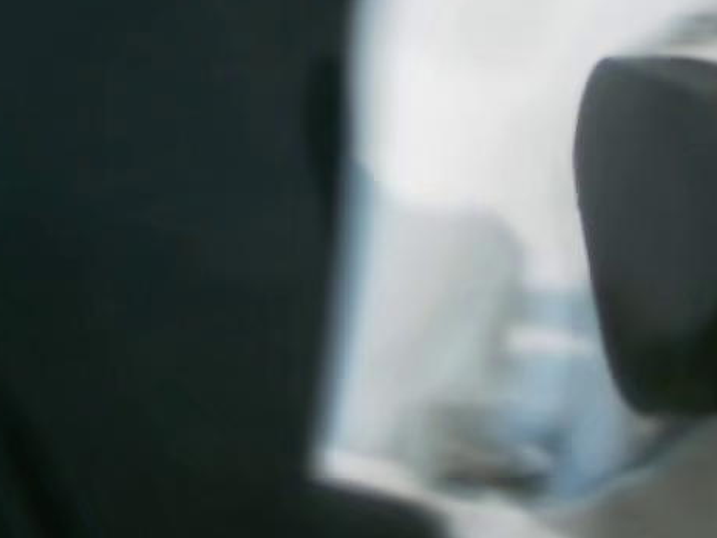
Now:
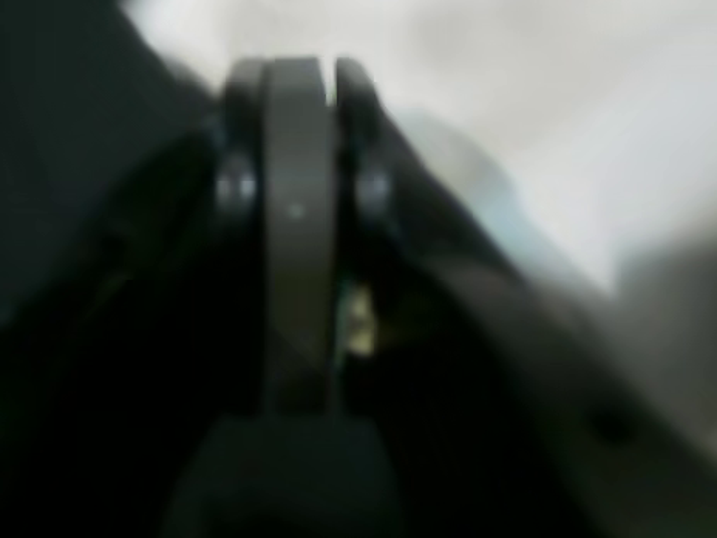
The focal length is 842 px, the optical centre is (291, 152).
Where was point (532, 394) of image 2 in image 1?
on the gripper
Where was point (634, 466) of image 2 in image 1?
on the gripper
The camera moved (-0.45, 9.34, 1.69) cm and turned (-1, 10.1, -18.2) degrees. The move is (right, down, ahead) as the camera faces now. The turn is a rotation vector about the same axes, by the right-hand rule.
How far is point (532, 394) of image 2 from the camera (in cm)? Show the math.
In image 1: it moves with the camera, so can't triangulate
Estimated depth ~ 6.4 cm
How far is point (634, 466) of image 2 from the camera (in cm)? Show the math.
In image 1: it moves with the camera, so can't triangulate
Estimated depth ~ 5.8 cm
